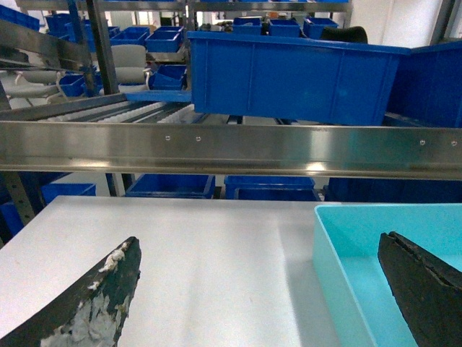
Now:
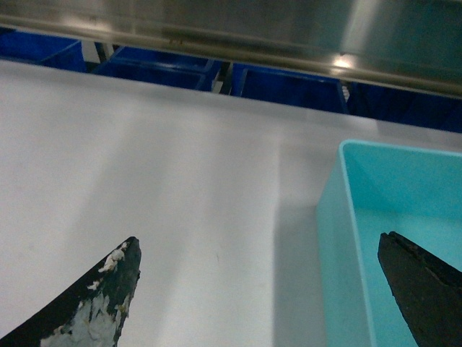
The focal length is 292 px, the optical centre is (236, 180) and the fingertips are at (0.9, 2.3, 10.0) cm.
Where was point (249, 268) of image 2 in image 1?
[273, 303]
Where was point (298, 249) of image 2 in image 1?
[306, 288]
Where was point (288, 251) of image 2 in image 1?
[299, 290]
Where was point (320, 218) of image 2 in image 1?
[316, 266]
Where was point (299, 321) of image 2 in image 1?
[318, 333]
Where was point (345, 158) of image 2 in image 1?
[321, 217]
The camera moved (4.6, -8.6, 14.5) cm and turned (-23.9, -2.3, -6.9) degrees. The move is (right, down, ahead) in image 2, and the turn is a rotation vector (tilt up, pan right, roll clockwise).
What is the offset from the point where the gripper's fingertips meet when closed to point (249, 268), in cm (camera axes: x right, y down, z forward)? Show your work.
Same point in image 1: (273, 303)
Lens distortion: small
With the camera's turn undone = (273, 303) rotated by (23.9, 2.3, 6.9) degrees = (275, 179)
Parallax in y = 179 − 268 = -89 px
Pixels from centre = 179 − 180 = -1 px
Depth = (focal length × move down − pixels from centre × move ahead) ÷ parallax = (292 × (-8.6) − (-1) × 14.5) ÷ (-89) = (-2511.2 − (-14.5)) ÷ (-89) = -2496.7 ÷ (-89) = 28.1 cm
Right of the camera = (x − centre x) × depth ÷ focal length = (249 − 236) × 28.1 ÷ 292 = 1.3 cm
Down from the camera = (y − centre y) × depth ÷ focal length = (268 − 180) × 28.1 ÷ 292 = 8.5 cm
From the fingertips = (right, down, depth) − fingertips = (1.3, 8.5, 28.1) − (0.9, 2.3, 10.0) = (0.4, 6.2, 18.1) cm
Between the fingers? no
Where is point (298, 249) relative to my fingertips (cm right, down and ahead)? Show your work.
Same point in image 1: (306, 288)
Lens distortion: small
With the camera's turn undone = (306, 288) rotated by (23.9, 2.3, 6.9) degrees = (308, 170)
Parallax in y = 170 − 249 = -79 px
Pixels from centre = 170 − 180 = -10 px
Depth = (focal length × move down − pixels from centre × move ahead) ÷ parallax = (292 × (-8.6) − (-10) × 14.5) ÷ (-79) = (-2511.2 − (-145)) ÷ (-79) = -2366.2 ÷ (-79) = 30.0 cm
Right of the camera = (x − centre x) × depth ÷ focal length = (298 − 236) × 30.0 ÷ 292 = 6.4 cm
Down from the camera = (y − centre y) × depth ÷ focal length = (249 − 180) × 30.0 ÷ 292 = 7.1 cm
From the fingertips = (right, down, depth) − fingertips = (6.4, 7.1, 30.0) − (0.9, 2.3, 10.0) = (5.5, 4.8, 20.0) cm
Between the fingers? no
